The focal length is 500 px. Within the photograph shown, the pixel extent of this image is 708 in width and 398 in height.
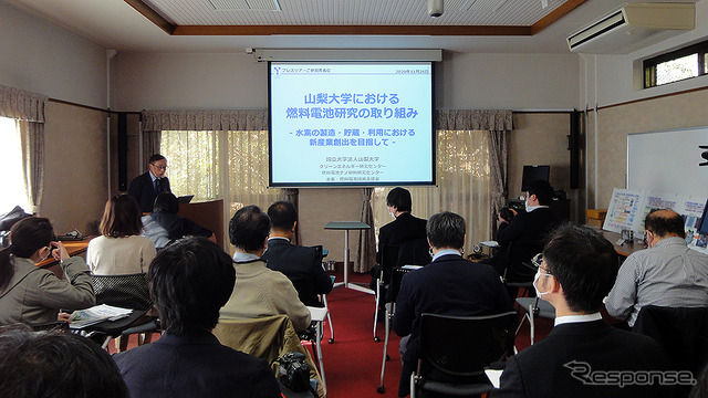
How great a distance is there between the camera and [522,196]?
6.48m

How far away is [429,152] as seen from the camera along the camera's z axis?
6199 mm

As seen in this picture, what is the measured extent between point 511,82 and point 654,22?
2400mm

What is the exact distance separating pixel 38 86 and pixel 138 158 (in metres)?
1.73

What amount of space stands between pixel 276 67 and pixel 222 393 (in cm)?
537

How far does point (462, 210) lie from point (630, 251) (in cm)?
277

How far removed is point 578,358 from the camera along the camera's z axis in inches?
49.0

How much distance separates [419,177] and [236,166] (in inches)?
91.6

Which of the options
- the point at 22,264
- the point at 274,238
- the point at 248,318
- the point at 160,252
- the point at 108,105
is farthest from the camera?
the point at 108,105

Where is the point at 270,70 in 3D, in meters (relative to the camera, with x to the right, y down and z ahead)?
(-1.00, -1.55, 6.04)

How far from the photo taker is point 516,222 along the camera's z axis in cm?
404

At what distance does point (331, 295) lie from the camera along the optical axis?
547cm

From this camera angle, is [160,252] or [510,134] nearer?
[160,252]

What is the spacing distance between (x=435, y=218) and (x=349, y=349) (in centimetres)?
175

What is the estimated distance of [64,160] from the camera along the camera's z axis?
526 centimetres

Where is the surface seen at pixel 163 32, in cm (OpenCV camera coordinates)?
(-203, -177, 534)

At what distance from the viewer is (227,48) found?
6113 mm

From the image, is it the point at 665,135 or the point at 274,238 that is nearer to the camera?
the point at 274,238

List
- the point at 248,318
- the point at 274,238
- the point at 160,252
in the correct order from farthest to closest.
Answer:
1. the point at 274,238
2. the point at 248,318
3. the point at 160,252

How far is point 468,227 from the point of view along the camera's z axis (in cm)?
659

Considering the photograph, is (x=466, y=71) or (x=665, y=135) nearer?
(x=665, y=135)

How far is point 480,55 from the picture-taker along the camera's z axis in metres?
6.48

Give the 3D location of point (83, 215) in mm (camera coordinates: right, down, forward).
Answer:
(-3048, 181, 5672)
